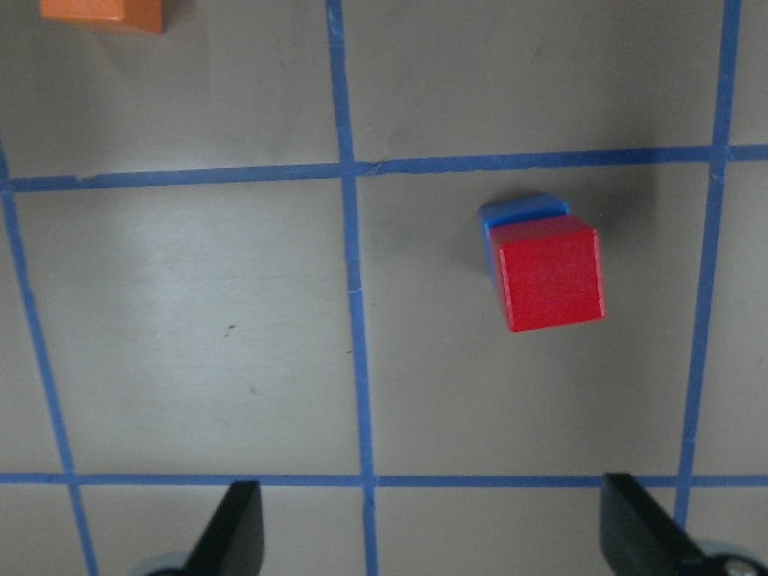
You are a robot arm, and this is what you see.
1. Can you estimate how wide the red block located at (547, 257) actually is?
My estimate is 2.0 inches.
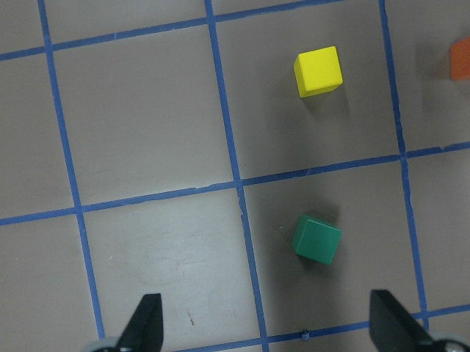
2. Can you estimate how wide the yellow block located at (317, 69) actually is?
My estimate is 2.2 inches.
